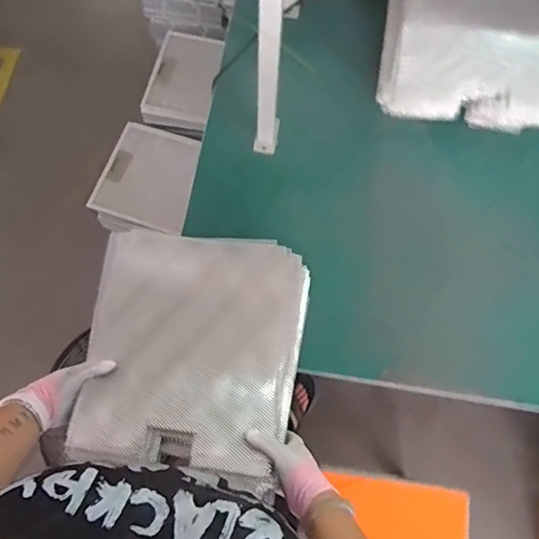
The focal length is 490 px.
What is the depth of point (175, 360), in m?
0.71
